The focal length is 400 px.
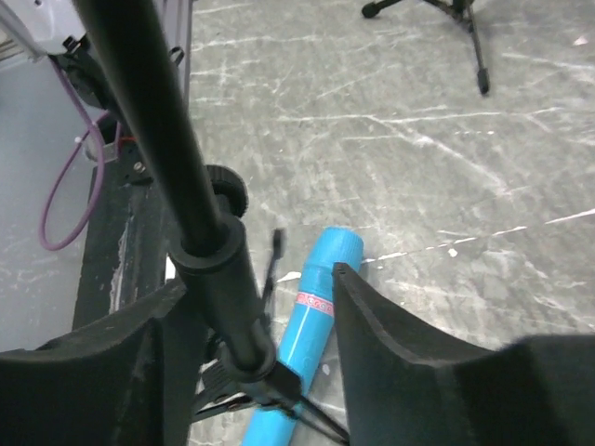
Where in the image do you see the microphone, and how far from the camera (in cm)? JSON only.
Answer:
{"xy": [308, 325], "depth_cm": 31.5}

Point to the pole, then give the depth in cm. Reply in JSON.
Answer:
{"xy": [165, 139], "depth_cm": 7.0}

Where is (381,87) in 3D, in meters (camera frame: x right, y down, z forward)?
(0.092, -0.149, 0.446)

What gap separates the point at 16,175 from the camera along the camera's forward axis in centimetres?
56.2

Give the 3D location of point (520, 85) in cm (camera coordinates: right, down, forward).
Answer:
(21.8, -13.5, 39.7)

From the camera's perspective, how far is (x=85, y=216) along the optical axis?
43.2 centimetres

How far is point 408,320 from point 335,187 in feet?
1.041

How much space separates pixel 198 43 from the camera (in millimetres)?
586

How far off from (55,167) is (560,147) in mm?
594

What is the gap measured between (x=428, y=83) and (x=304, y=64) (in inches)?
6.08

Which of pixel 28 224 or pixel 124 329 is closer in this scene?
pixel 124 329

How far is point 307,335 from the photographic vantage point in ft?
1.028

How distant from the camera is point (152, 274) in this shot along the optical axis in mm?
416

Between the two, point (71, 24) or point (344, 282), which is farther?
point (71, 24)

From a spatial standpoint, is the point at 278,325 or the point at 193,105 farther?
the point at 193,105

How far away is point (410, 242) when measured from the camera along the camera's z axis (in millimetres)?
356

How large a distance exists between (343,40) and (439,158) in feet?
0.703

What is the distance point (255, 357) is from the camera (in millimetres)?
134

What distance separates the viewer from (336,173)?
1.351 feet
